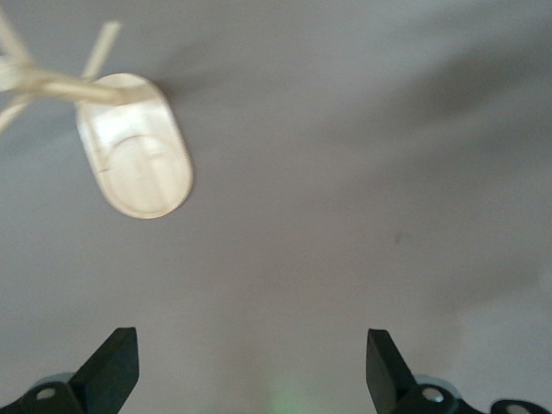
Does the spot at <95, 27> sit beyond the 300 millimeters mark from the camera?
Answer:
yes
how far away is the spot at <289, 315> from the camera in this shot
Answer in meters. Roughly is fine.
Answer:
0.67 meters
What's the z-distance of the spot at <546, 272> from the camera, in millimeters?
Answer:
698 millimeters
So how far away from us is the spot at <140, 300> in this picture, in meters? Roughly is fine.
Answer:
0.64 meters
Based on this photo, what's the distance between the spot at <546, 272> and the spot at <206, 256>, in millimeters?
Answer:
606 millimeters
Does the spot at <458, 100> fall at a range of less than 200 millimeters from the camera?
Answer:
no
